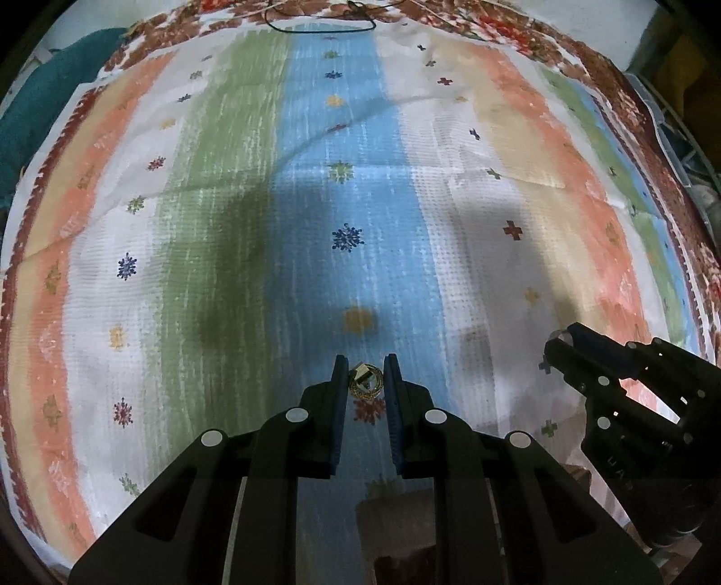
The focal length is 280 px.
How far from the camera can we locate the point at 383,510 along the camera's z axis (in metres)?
0.146

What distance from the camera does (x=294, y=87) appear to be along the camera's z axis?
23.8 centimetres

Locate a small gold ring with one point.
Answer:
[366,383]

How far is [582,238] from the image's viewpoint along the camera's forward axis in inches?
8.94

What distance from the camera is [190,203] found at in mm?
186

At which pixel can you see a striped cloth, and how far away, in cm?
(225, 189), 19.4 cm

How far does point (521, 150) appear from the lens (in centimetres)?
24.8

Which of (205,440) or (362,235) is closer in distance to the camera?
(205,440)

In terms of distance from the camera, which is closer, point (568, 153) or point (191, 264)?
point (191, 264)

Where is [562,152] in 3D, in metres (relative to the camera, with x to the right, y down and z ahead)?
(0.268, -0.197, 0.268)

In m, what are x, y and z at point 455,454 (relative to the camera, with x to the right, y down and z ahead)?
(0.023, 0.041, 0.061)

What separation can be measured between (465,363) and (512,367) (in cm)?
4.1

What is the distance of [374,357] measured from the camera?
0.174 m

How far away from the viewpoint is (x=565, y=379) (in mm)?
120

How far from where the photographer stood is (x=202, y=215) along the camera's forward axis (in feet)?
0.608

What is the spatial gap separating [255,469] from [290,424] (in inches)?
0.83

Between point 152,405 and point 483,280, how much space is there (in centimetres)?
25.9

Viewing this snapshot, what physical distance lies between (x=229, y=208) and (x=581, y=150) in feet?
1.597

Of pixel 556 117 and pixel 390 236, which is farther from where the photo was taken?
pixel 556 117
